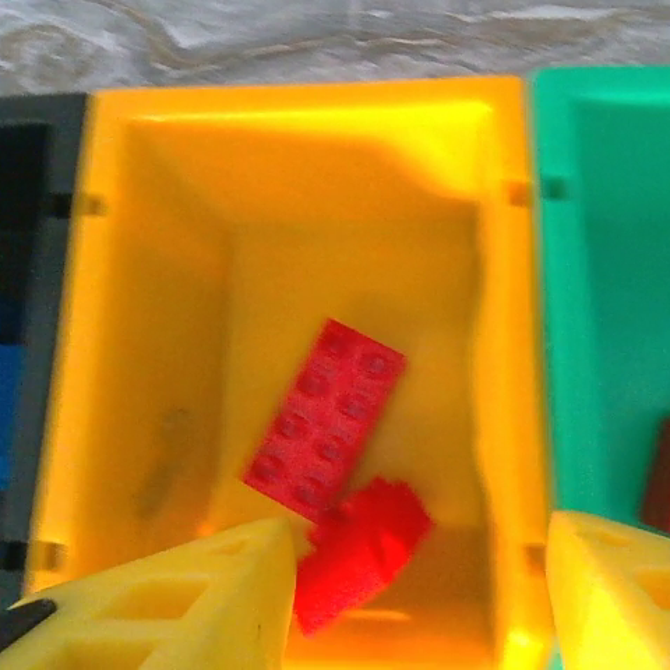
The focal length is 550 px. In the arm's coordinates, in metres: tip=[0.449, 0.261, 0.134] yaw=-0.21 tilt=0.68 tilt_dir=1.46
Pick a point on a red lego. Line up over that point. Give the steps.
Red lego: at (304, 461)
Going straight down, the gripper lands at: (445, 500)
Error right in the picture ≈ -0.046 m
Error up in the picture ≈ 0.015 m
Picture right, in the arm's axes = (cos(yaw), sin(yaw)) = (cos(-0.21), sin(-0.21)) = (0.978, -0.208)
Picture up, in the arm's axes = (-sin(yaw), cos(yaw)) = (0.208, 0.978)
Move = error right × picture right + error up × picture up = -0.046 × (0.978, -0.208) + 0.015 × (0.208, 0.978) = (-0.042, 0.024) m
New position = tip + move = (0.449, 0.261) + (-0.042, 0.024) = (0.407, 0.285) m
Length of the move = √((-0.042)² + 0.024²) = 0.048 m
Already lined up (within 0.02 m)? 0.048 ≥ 0.02, so no
